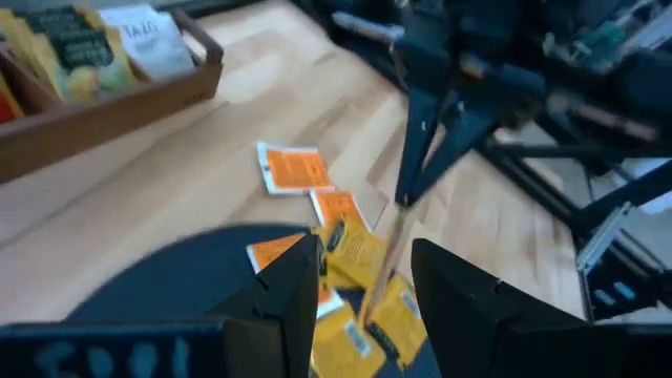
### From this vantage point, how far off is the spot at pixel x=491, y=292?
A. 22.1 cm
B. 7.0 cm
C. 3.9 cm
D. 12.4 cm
B

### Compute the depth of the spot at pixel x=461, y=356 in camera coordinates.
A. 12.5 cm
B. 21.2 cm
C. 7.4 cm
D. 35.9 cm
C

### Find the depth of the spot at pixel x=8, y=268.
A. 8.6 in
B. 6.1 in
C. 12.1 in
A

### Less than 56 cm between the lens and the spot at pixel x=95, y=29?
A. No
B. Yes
B

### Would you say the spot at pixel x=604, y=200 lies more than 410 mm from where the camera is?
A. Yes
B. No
A

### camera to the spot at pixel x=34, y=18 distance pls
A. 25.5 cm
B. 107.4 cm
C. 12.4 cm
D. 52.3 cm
A

